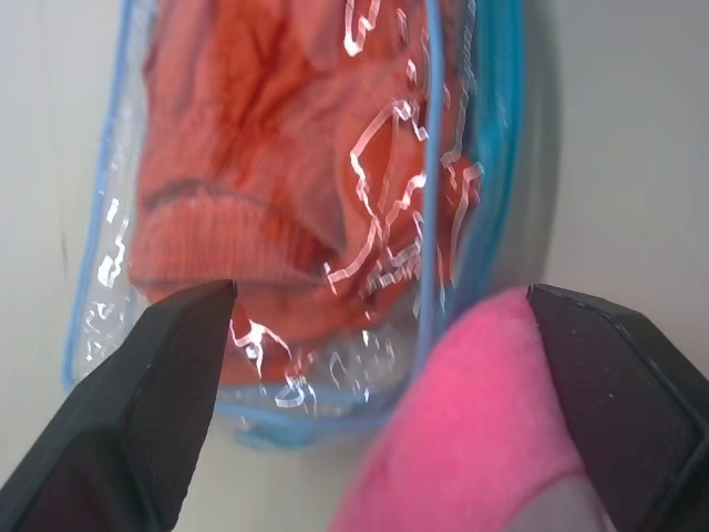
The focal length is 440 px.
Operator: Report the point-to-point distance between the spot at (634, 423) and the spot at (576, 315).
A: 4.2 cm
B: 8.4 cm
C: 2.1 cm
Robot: C
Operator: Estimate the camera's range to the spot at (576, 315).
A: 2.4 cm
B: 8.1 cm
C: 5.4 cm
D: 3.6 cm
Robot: B
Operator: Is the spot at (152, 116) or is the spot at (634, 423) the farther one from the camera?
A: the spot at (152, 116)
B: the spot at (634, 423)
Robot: A
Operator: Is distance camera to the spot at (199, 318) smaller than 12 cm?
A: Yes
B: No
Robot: A
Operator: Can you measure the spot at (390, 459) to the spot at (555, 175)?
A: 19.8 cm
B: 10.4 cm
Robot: B
